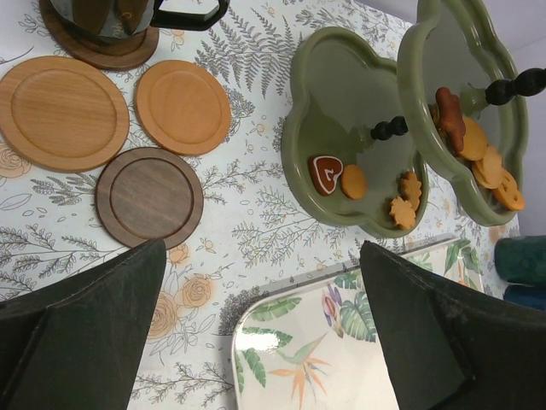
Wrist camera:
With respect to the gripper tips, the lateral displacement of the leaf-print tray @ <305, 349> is 4.3 centimetres right.
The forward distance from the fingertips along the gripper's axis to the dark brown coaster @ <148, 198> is 10.4 centimetres.
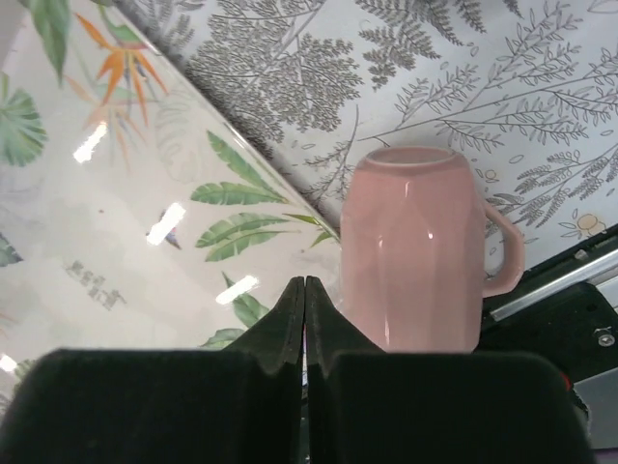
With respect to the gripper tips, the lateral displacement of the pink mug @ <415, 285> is 5.5 centimetres right.
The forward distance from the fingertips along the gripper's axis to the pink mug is 2.3 centimetres.
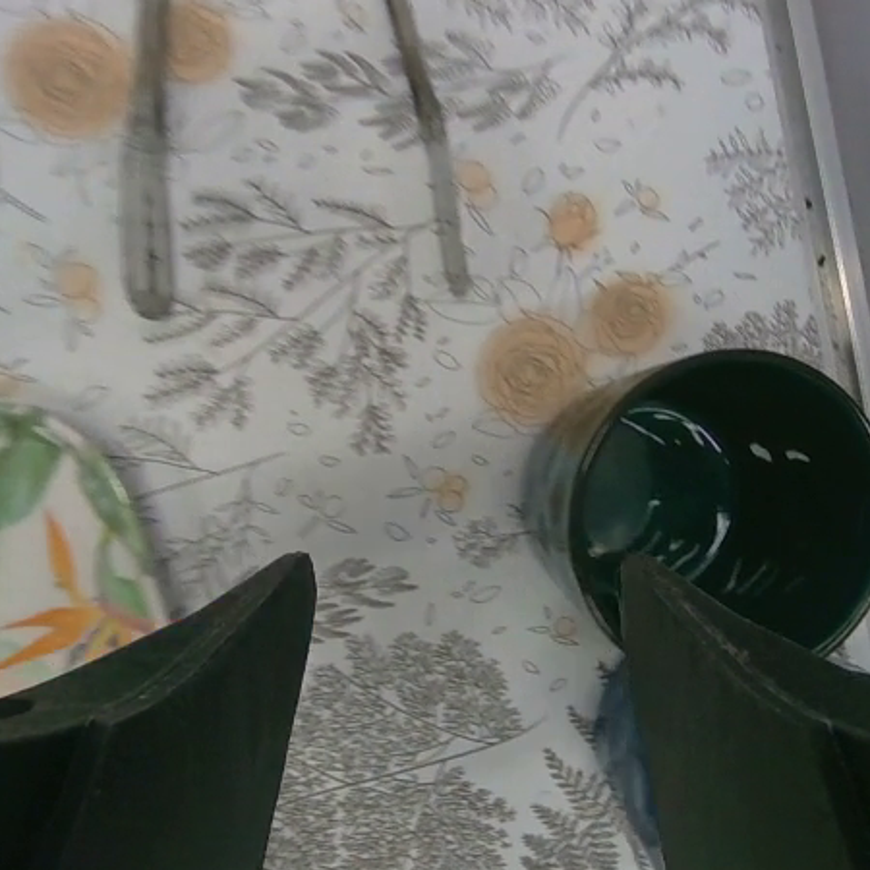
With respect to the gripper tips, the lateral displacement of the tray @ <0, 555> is 15.3 centimetres left.
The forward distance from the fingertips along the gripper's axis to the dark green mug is 9.3 centimetres.
